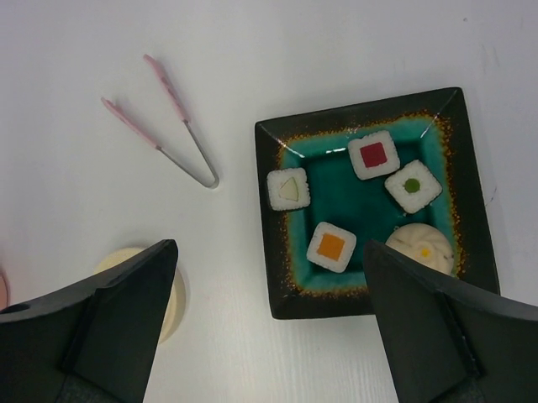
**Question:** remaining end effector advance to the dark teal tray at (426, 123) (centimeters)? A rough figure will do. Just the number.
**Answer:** 19

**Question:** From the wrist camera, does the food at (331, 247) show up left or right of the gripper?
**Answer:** right

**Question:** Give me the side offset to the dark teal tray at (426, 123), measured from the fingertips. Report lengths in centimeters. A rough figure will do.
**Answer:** 15 right

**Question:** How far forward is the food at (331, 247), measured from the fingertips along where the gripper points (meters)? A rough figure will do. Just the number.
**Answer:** 0.09

